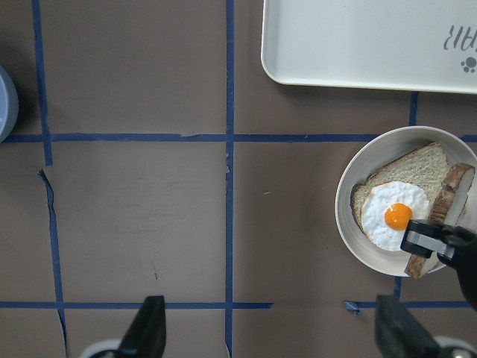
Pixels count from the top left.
The end effector points straight at the bread at column 449, row 203 after shifting 21 cm to the right and 1 cm up.
The forward distance from the fingertips along the tool axis to the bread at column 449, row 203 is 21 cm.
